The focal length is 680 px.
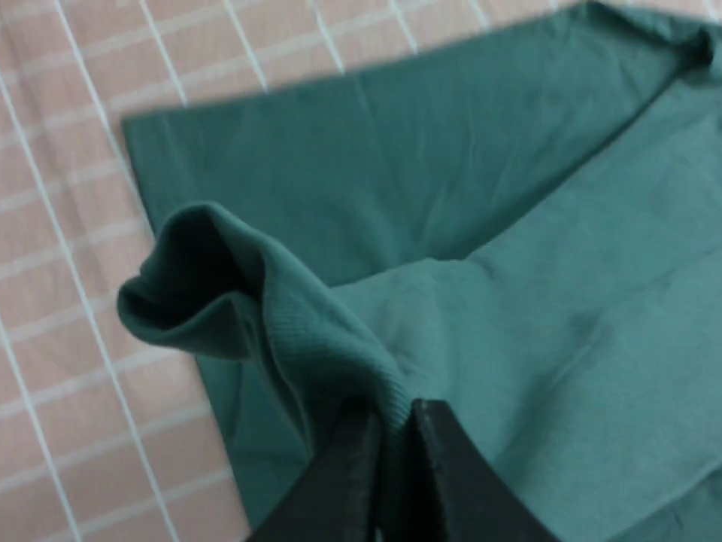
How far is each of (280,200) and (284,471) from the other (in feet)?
0.504

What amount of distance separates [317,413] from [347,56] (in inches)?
13.61

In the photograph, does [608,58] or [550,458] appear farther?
[608,58]

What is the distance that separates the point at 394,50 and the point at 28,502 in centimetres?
33.1

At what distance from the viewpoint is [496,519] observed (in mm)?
78

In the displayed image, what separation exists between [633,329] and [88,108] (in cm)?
34.2

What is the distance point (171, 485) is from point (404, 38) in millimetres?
298

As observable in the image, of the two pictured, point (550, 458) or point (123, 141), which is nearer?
point (550, 458)

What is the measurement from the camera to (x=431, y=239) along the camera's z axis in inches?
15.60

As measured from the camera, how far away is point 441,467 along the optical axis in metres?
0.090

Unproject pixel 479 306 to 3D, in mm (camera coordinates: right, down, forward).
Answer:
(68, 20, 385)

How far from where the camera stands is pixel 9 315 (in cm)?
38.3

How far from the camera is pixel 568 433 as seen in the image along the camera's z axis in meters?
0.352

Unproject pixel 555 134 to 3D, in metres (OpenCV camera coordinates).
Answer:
(0.118, -0.083, 0.410)

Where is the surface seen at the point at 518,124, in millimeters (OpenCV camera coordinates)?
(95, -89, 410)

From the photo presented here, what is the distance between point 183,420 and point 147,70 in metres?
0.211

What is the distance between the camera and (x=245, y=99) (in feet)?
1.363

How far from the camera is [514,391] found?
36.8 centimetres

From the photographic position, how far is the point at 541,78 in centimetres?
41.6

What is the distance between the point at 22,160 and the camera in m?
0.404

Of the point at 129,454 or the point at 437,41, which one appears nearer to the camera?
the point at 129,454
